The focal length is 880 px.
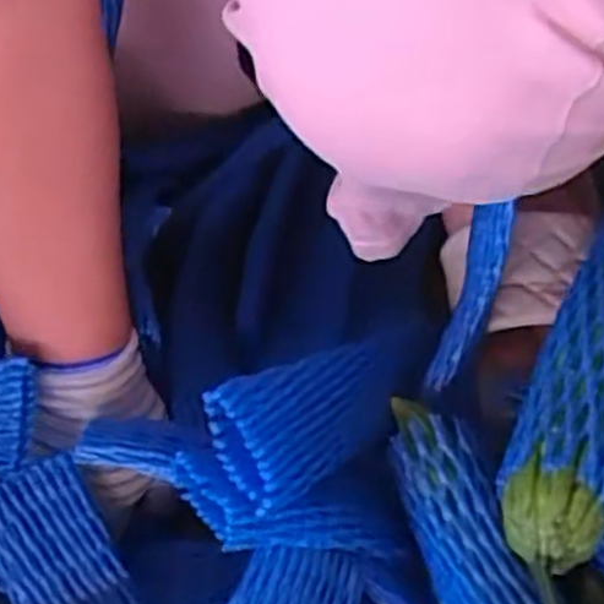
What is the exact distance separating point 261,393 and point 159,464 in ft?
0.200

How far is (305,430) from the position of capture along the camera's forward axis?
383mm

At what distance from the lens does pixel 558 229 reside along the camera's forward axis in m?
0.536

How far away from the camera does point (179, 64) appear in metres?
0.591

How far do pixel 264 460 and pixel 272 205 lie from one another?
24.8cm

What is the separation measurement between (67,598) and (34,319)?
133 mm

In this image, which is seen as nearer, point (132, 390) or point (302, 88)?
point (302, 88)

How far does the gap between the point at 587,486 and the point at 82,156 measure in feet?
0.840

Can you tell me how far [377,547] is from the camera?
415 mm

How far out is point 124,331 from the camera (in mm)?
435

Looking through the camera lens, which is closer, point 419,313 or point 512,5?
point 512,5

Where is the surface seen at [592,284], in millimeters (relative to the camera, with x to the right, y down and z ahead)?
(148, -8, 451)

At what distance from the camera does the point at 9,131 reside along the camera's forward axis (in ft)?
1.109

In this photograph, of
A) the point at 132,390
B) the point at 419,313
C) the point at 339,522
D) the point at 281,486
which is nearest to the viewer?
the point at 281,486

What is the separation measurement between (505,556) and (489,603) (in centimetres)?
2.3

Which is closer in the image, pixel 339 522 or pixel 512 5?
pixel 512 5

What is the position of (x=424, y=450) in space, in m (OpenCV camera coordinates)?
(0.060, 0.073, 0.430)

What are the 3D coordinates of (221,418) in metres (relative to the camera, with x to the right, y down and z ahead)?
(-0.033, 0.047, 0.357)

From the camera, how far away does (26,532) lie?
408 millimetres

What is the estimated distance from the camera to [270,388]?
377mm

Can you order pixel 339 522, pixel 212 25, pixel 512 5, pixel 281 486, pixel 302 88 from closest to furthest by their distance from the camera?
pixel 512 5, pixel 302 88, pixel 281 486, pixel 339 522, pixel 212 25

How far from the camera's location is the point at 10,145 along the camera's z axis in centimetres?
34.2

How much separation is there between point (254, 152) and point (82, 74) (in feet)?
0.816
